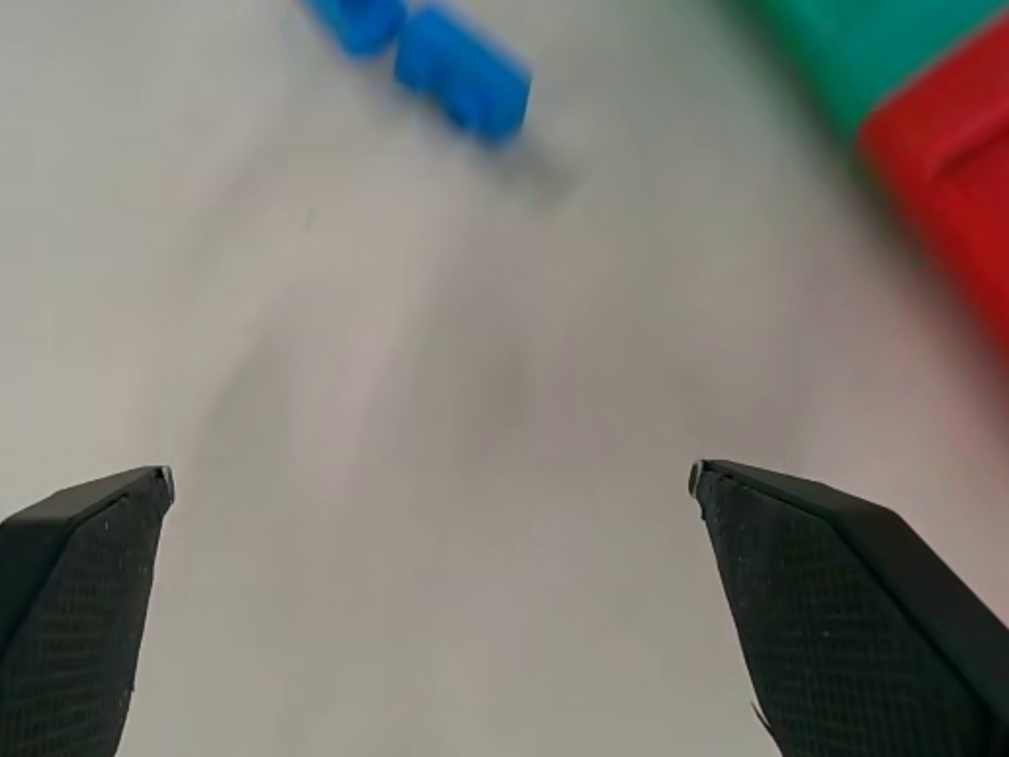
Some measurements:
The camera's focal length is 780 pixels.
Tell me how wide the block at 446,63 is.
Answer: 1.7 cm
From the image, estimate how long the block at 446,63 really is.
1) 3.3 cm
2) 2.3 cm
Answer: 1
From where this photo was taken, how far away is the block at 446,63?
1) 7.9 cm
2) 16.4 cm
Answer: 2
